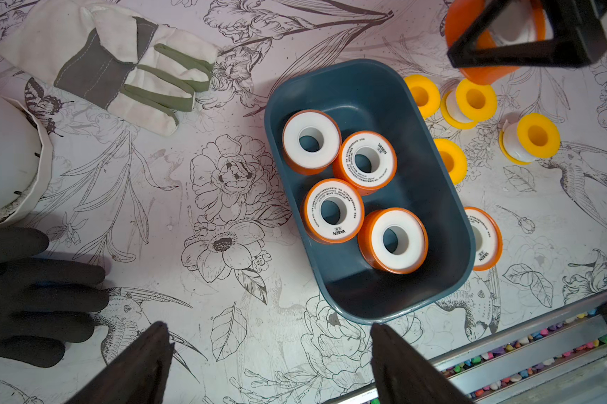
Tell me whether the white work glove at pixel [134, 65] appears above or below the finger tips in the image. above
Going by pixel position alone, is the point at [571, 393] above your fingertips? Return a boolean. false
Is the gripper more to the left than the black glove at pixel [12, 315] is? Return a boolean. false
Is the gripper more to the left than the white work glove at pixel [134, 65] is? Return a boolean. false
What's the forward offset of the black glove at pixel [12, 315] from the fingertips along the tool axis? 10.2 cm
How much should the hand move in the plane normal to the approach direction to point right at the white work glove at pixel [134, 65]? 18.2 cm left, 9.9 cm up
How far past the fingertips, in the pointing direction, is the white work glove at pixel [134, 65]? 29.5 cm
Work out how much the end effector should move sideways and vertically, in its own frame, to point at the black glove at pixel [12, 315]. 26.1 cm left, 11.5 cm down
